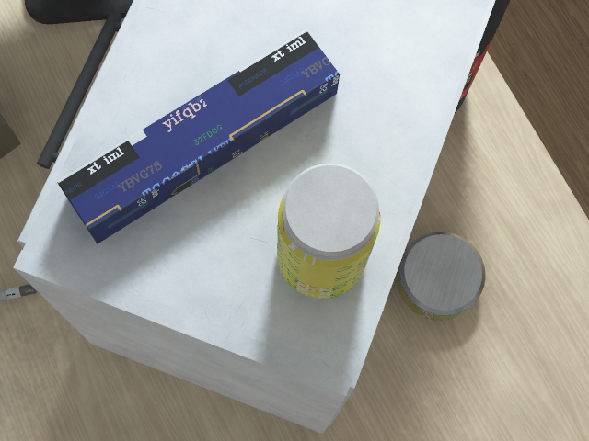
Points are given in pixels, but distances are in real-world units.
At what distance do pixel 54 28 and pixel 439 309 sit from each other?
1.682 feet

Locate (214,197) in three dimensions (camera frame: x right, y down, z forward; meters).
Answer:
(-0.057, -0.017, 0.713)

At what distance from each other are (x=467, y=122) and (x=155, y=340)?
18.09 inches

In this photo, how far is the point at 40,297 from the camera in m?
1.007

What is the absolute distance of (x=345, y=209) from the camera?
59.2cm

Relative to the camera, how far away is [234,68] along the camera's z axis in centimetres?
74.2

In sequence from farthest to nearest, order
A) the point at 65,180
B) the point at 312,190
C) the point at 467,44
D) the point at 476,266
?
1. the point at 476,266
2. the point at 467,44
3. the point at 65,180
4. the point at 312,190

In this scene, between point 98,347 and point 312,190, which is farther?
point 98,347

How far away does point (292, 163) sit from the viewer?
2.367ft

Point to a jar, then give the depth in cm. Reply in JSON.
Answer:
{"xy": [327, 230], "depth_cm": 58.8}

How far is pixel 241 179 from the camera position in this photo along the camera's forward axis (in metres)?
0.717

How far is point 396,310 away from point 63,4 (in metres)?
0.487

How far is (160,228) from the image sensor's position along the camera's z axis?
2.314 ft

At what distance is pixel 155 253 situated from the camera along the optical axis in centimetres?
70.0

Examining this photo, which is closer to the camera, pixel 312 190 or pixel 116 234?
pixel 312 190

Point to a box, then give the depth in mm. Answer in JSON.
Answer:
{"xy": [200, 136], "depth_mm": 688}

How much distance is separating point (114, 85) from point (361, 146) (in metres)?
0.186

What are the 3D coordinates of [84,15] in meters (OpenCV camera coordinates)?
(-0.228, -0.223, 1.087)

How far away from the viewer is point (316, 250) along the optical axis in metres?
0.585
